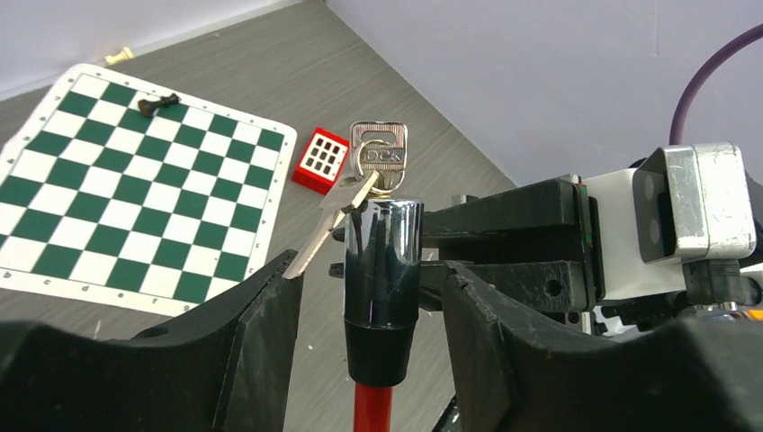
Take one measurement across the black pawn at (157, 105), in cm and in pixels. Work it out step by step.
Physical size: about 5.7 cm
Opposite edges: (139, 109), (179, 101)
Size in pixels = sqrt((179 - 139)^2 + (109 - 101)^2) = 41 px
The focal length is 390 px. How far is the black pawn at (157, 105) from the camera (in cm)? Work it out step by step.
Distance from the camera = focal length * physical size / size in pixels = 390 * 5.7 / 41 = 54.2 cm
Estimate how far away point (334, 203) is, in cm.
12.0
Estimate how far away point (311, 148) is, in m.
0.610
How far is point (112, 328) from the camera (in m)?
0.435
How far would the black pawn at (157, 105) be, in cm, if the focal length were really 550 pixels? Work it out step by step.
Distance from the camera = focal length * physical size / size in pixels = 550 * 5.7 / 41 = 76.5 cm
